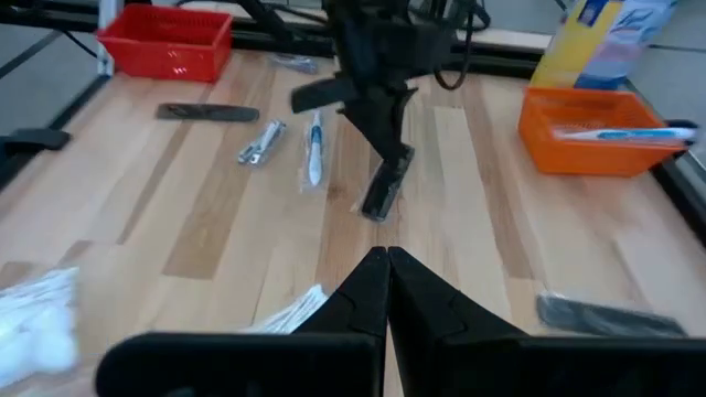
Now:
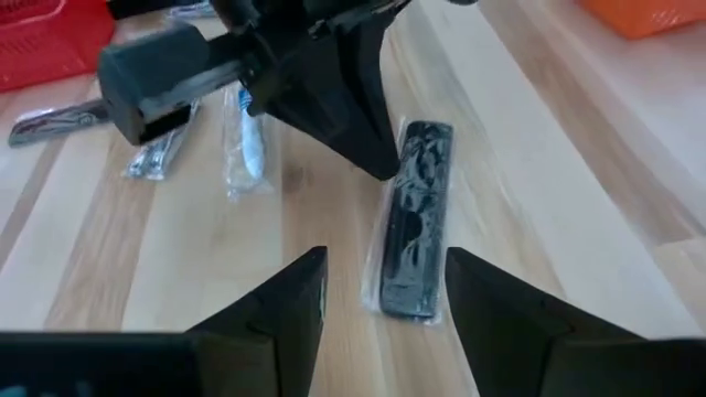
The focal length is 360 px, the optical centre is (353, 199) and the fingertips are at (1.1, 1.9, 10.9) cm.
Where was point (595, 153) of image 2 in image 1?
[499, 229]
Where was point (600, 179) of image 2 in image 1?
[497, 242]
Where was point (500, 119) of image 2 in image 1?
[456, 193]
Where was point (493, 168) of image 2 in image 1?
[443, 217]
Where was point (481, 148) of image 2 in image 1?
[441, 205]
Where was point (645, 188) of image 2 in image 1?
[516, 251]
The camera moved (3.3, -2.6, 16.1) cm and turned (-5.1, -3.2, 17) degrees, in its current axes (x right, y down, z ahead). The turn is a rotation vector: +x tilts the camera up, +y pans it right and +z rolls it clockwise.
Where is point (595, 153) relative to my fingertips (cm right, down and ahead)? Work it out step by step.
In image 1: (499, 229)
Lens distortion: small
Corrected for the turn = (499, 229) rotated by (5.1, 3.2, -17) degrees = (521, 150)
Shift in x = 521 - 595 = -74 px
Pixels from centre = 521 - 353 = 168 px
Depth = (focal length · move right - pixels from centre · move ahead) / shift = (360 · 3.3 - 168 · 16.1) / (-74) = (1188 - 2704.8) / (-74) = -1516.8 / (-74) = 20.5 cm
Right of the camera ≈ 14.0 cm
Down from the camera ≈ -2.6 cm
Offset = (right, down, depth) - fingertips = (14.0, -2.6, 20.5) - (1.1, 1.9, 10.9) = (12.9, -4.5, 9.6) cm
Between the fingers? no
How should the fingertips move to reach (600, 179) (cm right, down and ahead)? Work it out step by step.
In image 1: (497, 242)
Lens distortion: small
Corrected for the turn = (497, 242) rotated by (5.1, 3.2, -17) degrees = (522, 163)
Shift in x = 522 - 600 = -78 px
Pixels from centre = 522 - 353 = 169 px
Depth = (focal length · move right - pixels from centre · move ahead) / shift = (360 · 3.3 - 169 · 16.1) / (-78) = (1188 - 2720.9) / (-78) = -1532.9 / (-78) = 19.7 cm
Right of the camera ≈ 13.7 cm
Down from the camera ≈ -1.1 cm
Offset = (right, down, depth) - fingertips = (13.7, -1.1, 19.7) - (1.1, 1.9, 10.9) = (12.6, -3.0, 8.8) cm
Between the fingers? no
